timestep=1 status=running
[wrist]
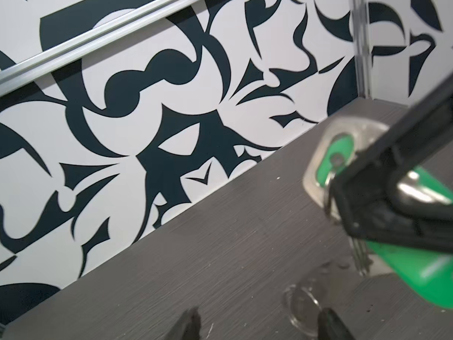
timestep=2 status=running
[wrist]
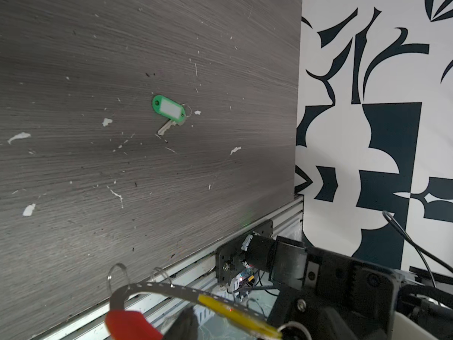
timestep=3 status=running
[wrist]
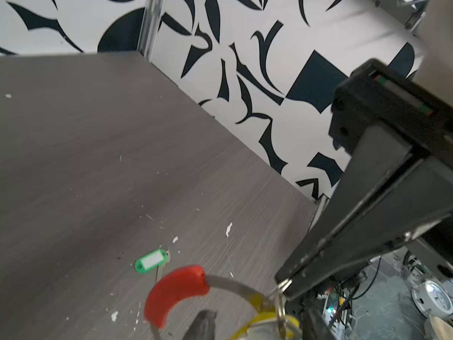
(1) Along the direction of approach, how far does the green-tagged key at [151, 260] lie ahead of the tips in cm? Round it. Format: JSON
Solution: {"answer_cm": 23}
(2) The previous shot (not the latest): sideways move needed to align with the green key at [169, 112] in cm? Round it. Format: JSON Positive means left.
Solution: {"left_cm": 11}
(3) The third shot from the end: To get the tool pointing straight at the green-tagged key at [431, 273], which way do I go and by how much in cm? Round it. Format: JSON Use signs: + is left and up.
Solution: {"left_cm": -4, "up_cm": 4}
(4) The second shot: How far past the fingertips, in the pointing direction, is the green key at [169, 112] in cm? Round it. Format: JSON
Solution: {"answer_cm": 28}
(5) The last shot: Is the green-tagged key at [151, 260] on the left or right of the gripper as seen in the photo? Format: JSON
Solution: {"answer": "left"}
